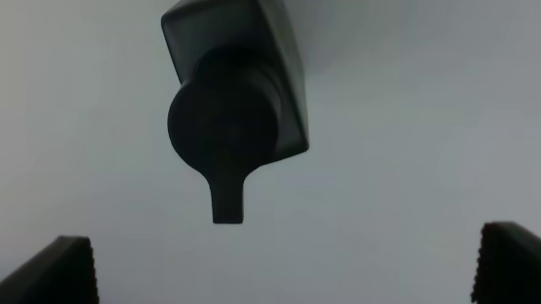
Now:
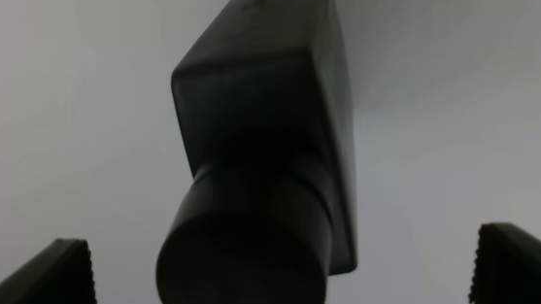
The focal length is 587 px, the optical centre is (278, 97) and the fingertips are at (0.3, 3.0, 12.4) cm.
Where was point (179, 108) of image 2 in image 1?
[169, 42]
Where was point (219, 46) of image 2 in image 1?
out of view
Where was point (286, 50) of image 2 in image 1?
out of view
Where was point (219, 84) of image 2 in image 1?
[195, 21]
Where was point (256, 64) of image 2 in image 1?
[219, 3]
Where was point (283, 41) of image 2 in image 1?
out of view
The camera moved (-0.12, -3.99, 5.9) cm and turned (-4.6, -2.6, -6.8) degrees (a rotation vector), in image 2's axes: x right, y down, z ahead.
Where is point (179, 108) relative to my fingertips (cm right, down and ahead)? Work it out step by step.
Match in image 1: (169, 42)
Lens distortion: small
With the camera's turn undone = (169, 42) rotated by (4.6, 2.6, 6.8) degrees = (205, -16)
Shift in y = -16 - 108 = -124 px
Pixels from centre = -16 - 97 = -113 px
Depth = (focal length × move down - pixels from centre × move ahead) / shift = (587 × (-3.99) - (-113) × 5.9) / (-124) = (-2342.13 - (-666.7)) / (-124) = -1675.43 / (-124) = 13.5 cm
Right of the camera = (x - centre x) × depth / focal length = (179 - 278) × 13.5 / 587 = -2.3 cm
Down from the camera = (y - centre y) × depth / focal length = (108 - 97) × 13.5 / 587 = 0.3 cm
From the fingertips = (right, down, depth) - fingertips = (-2.3, 0.3, 13.5) - (0.3, 3.0, 12.4) = (-2.6, -2.7, 1.1) cm
Between the fingers? no
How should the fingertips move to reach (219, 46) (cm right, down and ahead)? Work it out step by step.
Match in image 1: out of view, so can't triangulate
Depth ≈ 14.0 cm
Right of the camera = (x - centre x) × depth / focal length = (219 - 278) × 14.0 / 587 = -1.4 cm
Down from the camera = (y - centre y) × depth / focal length = (46 - 97) × 14.0 / 587 = -1.2 cm
From the fingertips = (right, down, depth) - fingertips = (-1.4, -1.2, 14.0) - (0.3, 3.0, 12.4) = (-1.7, -4.2, 1.6) cm
Between the fingers? no
